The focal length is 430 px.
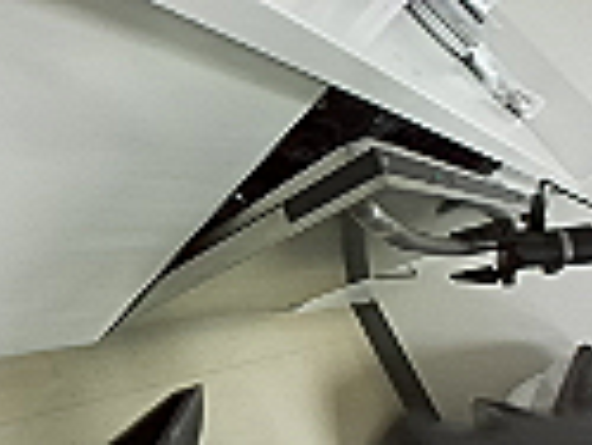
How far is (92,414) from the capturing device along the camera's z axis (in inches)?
35.29

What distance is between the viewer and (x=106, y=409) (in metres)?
0.920

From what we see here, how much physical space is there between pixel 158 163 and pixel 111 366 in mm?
709

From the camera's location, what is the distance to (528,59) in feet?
4.534

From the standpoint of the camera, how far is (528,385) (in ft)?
3.609

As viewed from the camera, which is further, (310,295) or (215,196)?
(310,295)

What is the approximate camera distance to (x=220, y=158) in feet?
1.667

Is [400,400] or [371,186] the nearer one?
[371,186]

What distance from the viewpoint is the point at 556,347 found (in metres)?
1.337

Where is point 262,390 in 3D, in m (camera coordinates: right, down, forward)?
(-0.097, 0.486, 1.236)

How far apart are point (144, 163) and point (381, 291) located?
1.354 metres

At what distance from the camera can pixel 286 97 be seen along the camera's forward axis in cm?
46.2

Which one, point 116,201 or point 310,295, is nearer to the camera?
point 116,201

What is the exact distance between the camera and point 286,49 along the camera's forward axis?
368 mm

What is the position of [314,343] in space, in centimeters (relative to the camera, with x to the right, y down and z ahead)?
(6.3, 42.1, 150.3)

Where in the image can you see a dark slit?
(343, 120)

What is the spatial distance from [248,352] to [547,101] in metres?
1.176

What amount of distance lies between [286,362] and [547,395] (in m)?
0.695
